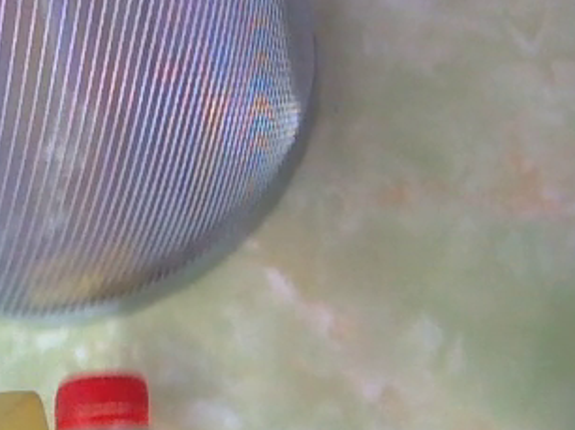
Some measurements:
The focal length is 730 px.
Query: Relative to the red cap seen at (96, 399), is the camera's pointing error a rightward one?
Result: yes
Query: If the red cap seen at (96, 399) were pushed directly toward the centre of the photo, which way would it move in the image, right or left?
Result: right
